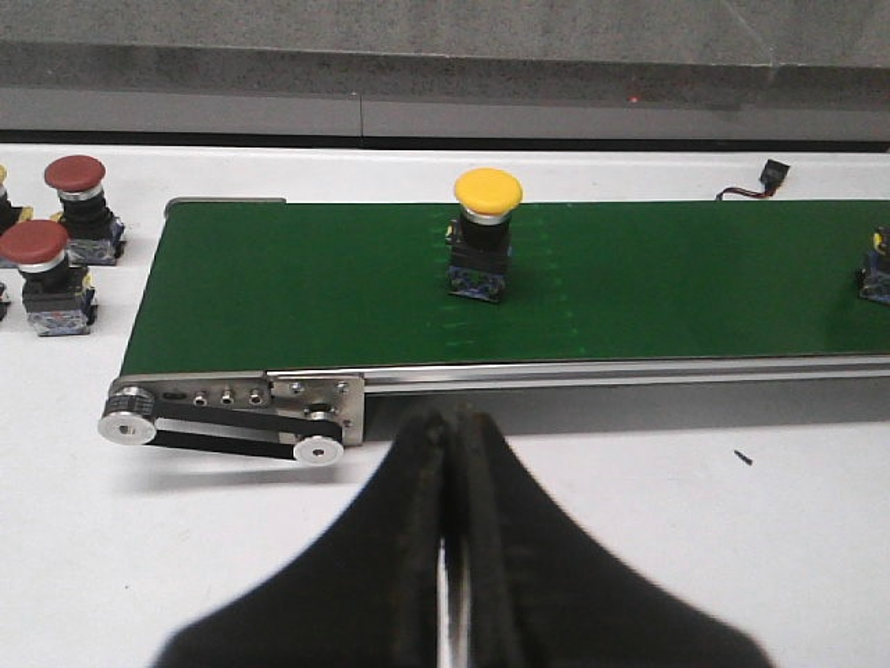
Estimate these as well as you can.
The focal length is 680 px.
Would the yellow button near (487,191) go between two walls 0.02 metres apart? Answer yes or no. No
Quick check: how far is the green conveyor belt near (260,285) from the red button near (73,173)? 0.169 metres
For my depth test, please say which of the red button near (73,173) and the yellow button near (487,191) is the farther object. The red button
